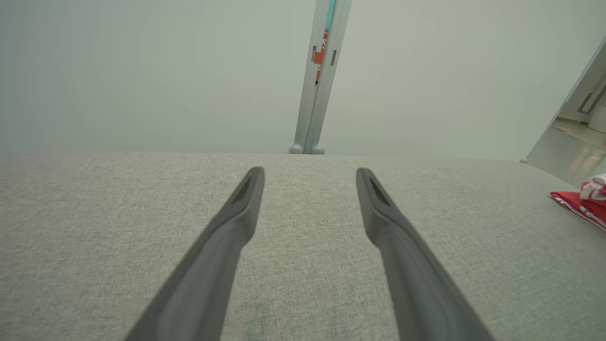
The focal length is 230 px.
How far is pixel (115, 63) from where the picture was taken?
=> 471 mm
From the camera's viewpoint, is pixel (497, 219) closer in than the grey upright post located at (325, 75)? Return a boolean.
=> true
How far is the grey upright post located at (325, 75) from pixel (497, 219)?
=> 463 mm
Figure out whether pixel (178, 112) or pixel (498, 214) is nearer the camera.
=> pixel (498, 214)
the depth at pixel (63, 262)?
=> 150 mm
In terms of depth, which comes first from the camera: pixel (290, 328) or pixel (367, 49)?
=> pixel (290, 328)
